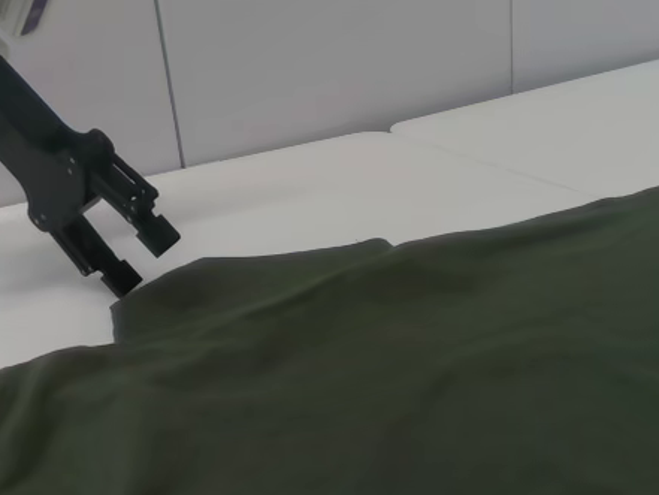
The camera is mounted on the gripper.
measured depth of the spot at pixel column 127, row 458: 0.374 m
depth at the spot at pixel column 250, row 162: 0.840 m
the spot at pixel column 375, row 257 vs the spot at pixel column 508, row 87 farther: the spot at pixel column 508, row 87
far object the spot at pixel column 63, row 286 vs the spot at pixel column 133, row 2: the spot at pixel column 133, row 2
